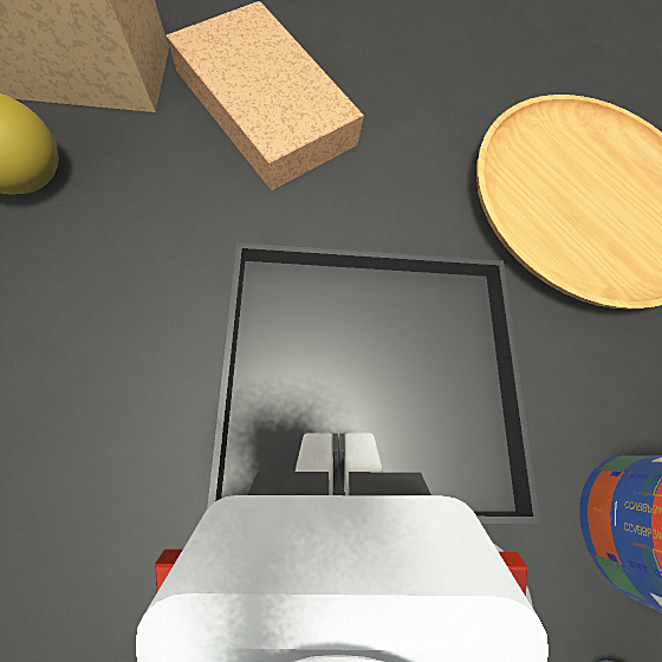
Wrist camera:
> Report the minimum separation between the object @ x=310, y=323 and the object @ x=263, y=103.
0.056 m
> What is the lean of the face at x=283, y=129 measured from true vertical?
90 degrees
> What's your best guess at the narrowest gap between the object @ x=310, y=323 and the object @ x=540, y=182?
0.013 m
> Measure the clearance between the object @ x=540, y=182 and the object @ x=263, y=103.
0.090 m
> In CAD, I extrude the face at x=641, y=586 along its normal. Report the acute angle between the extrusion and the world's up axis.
89 degrees
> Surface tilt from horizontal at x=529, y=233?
0 degrees
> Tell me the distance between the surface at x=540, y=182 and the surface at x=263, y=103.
0.220 m
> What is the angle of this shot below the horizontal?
72 degrees
